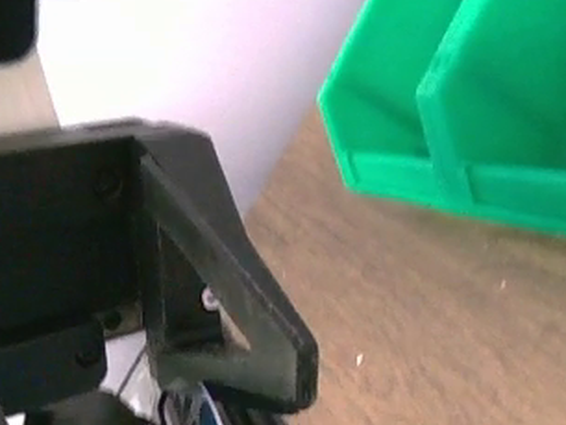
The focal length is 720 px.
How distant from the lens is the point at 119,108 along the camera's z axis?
0.687m

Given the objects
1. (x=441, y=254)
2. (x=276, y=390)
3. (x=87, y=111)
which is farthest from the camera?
(x=87, y=111)

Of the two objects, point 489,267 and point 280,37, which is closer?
point 489,267

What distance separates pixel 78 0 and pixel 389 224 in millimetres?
360

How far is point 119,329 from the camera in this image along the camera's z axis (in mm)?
198

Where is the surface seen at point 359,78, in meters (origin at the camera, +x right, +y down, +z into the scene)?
(0.046, -0.081, 0.463)

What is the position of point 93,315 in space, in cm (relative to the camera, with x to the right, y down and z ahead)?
(-5.2, 2.8, 19.1)

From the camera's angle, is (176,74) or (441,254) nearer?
(441,254)

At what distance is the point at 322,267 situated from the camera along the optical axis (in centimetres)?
53.0

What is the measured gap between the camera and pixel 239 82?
2.359 feet

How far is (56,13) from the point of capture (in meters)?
0.649

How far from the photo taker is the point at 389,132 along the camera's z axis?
1.541 feet

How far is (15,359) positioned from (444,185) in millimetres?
256

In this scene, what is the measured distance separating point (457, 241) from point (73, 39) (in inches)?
16.25

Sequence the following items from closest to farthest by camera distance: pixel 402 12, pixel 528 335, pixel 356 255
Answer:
pixel 528 335, pixel 402 12, pixel 356 255

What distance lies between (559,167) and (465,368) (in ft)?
0.361

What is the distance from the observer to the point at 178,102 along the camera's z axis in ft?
2.314

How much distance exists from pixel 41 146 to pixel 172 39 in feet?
1.788

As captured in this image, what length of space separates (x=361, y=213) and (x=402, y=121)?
7.8cm

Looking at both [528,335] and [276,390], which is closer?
[276,390]

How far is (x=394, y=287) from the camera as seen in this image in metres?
0.446

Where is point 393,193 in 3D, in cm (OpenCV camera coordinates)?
(6.3, -1.0, 43.2)

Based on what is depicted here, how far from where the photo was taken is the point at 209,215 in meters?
0.155
